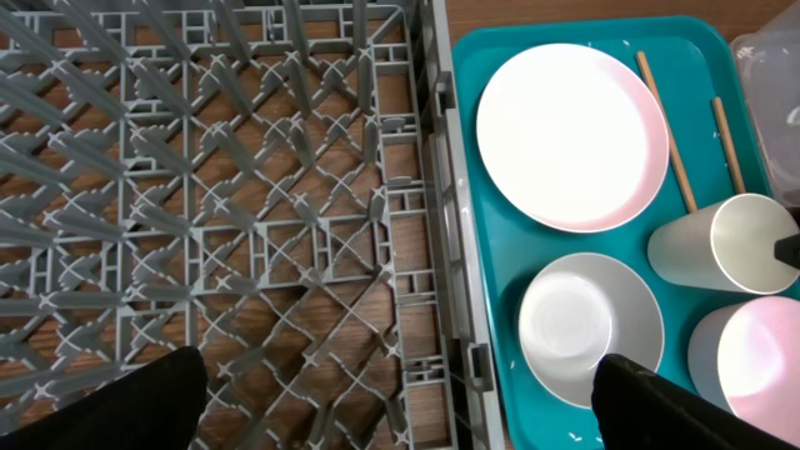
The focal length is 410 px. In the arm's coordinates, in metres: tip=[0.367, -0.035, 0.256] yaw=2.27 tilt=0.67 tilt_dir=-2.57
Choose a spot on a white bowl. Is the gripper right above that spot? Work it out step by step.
White bowl: at (590, 311)
Going straight down, the gripper lands at: (369, 327)
Gap right in the image ~ 0.194 m
Gap up in the image ~ 0.015 m
Image right, in the arm's axes = (cos(yaw), sin(yaw)) = (cos(2.27), sin(2.27)) = (-0.644, 0.765)
Image up, in the arm's axes = (-sin(yaw), cos(yaw)) = (-0.765, -0.644)
Move = gap right * image right + gap up * image up = 0.194 * (-0.644, 0.765) + 0.015 * (-0.765, -0.644) = (-0.136, 0.139) m
Goal = tip + move = (0.367, -0.035) + (-0.136, 0.139) = (0.231, 0.104) m
Distance to move = sqrt((-0.136)**2 + 0.139**2) = 0.194 m
Lined up (within 0.02 m)? 0.194 >= 0.02, so no
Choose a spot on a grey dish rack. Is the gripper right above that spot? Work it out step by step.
Grey dish rack: at (151, 268)
Going straight down, the gripper lands at: (369, 327)
Gap right in the image ~ -0.168 m
Gap up in the image ~ 0.044 m
Image right, in the arm's axes = (cos(yaw), sin(yaw)) = (cos(2.27), sin(2.27)) = (-0.644, 0.765)
Image up, in the arm's axes = (-sin(yaw), cos(yaw)) = (-0.765, -0.644)
Move = gap right * image right + gap up * image up = -0.168 * (-0.644, 0.765) + 0.044 * (-0.765, -0.644) = (0.075, -0.157) m
Goal = tip + move = (0.367, -0.035) + (0.075, -0.157) = (0.442, -0.192) m
Distance to move = sqrt(0.075**2 + (-0.157)**2) = 0.174 m
Lined up (within 0.02 m)? 0.174 >= 0.02, so no
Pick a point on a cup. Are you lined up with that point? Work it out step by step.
Cup: at (713, 249)
Going straight down, the gripper lands at: (369, 327)
Gap right in the image ~ 0.250 m
Gap up in the image ~ 0.061 m
Image right, in the arm's axes = (cos(yaw), sin(yaw)) = (cos(2.27), sin(2.27)) = (-0.644, 0.765)
Image up, in the arm's axes = (-sin(yaw), cos(yaw)) = (-0.765, -0.644)
Move = gap right * image right + gap up * image up = 0.250 * (-0.644, 0.765) + 0.061 * (-0.765, -0.644) = (-0.208, 0.152) m
Goal = tip + move = (0.367, -0.035) + (-0.208, 0.152) = (0.159, 0.117) m
Distance to move = sqrt((-0.208)**2 + 0.152**2) = 0.258 m
Lined up (within 0.02 m)? 0.258 >= 0.02, so no
